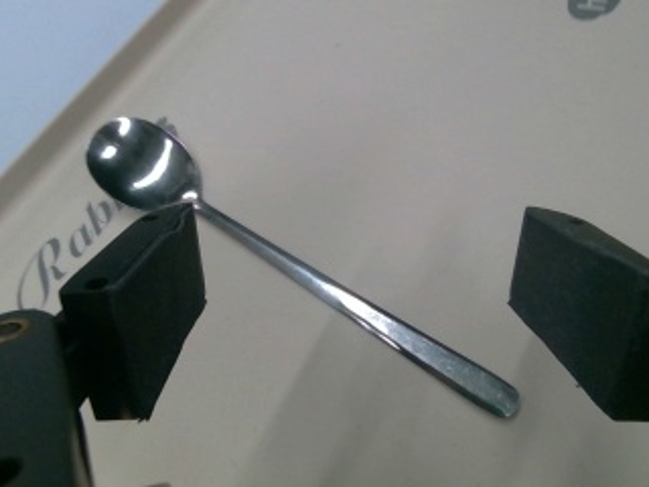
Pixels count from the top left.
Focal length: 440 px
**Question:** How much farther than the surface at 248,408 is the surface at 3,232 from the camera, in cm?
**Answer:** about 5.4 cm

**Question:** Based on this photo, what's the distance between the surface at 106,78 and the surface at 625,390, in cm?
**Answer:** about 23.4 cm

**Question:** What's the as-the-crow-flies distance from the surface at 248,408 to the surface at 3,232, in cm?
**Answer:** about 14.3 cm

